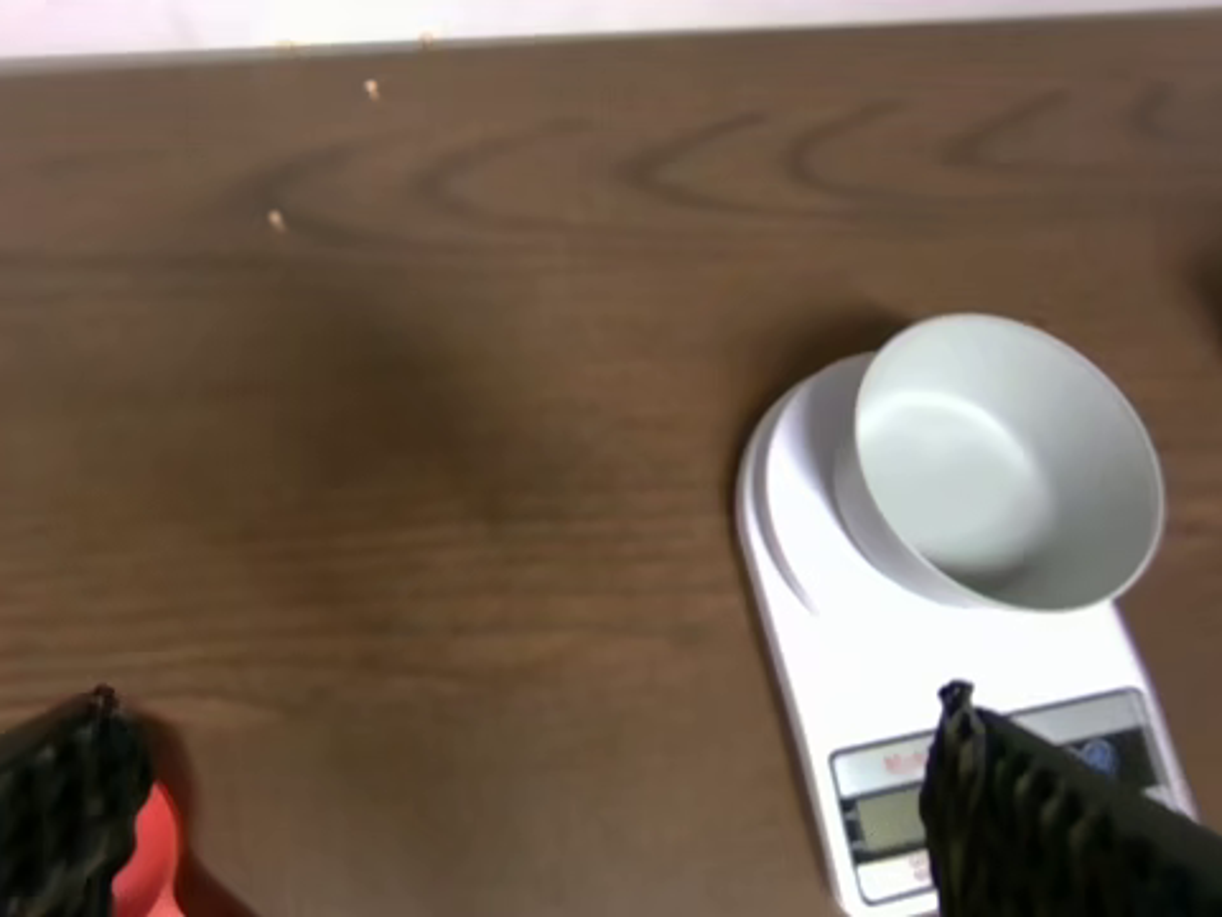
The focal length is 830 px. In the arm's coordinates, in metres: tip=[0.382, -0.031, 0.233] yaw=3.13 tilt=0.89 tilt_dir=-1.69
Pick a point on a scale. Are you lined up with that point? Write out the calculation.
Scale: at (871, 645)
Going straight down, the gripper lands at: (449, 809)
Error right in the image ~ 0.163 m
Error up in the image ~ 0.062 m
Image right, in the arm's axes = (cos(yaw), sin(yaw)) = (cos(3.13), sin(3.13)) = (-1.000, 0.012)
Image up, in the arm's axes = (-sin(yaw), cos(yaw)) = (-0.012, -1.000)
Move = error right * image right + error up * image up = 0.163 * (-1.000, 0.012) + 0.062 * (-0.012, -1.000) = (-0.164, -0.060) m
Target = tip + move = (0.382, -0.031) + (-0.164, -0.060) = (0.218, -0.091) m
Distance to move = sqrt((-0.164)**2 + (-0.060)**2) = 0.175 m
Lined up (within 0.02 m)? 0.175 >= 0.02, so no
